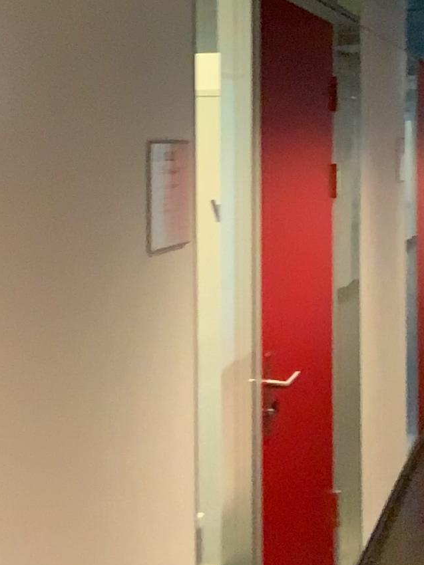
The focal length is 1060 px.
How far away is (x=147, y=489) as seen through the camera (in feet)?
6.99

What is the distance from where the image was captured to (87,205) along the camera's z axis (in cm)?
179

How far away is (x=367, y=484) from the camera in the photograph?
466cm

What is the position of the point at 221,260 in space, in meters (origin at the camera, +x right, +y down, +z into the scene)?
(0.03, -0.06, 2.69)

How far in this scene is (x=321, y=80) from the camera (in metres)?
3.43

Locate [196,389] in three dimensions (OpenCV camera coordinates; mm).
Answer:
(-35, 247, 2518)

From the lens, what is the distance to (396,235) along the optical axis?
4.98 metres

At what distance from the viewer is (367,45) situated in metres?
4.46

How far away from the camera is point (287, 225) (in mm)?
3180

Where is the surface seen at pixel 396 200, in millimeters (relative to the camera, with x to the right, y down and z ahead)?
(861, -382, 4936)

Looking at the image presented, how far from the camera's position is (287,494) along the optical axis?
3.32m

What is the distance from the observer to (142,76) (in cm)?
201
